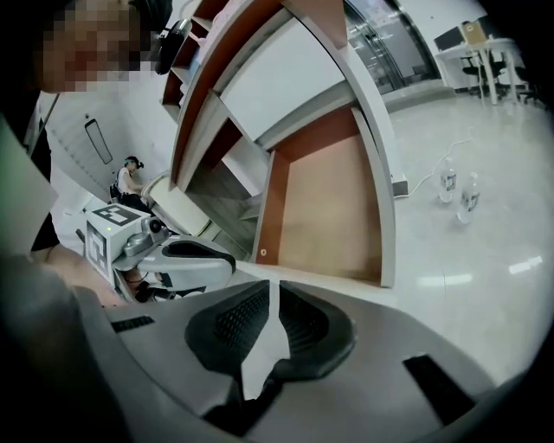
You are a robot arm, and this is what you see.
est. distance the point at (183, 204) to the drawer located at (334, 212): 154.8 centimetres
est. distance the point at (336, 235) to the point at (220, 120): 33.1 centimetres
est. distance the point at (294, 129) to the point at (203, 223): 147.5 centimetres
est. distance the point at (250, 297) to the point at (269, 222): 16.2 centimetres
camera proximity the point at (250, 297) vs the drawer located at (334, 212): the point at (250, 297)
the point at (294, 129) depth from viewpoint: 21.1 centimetres
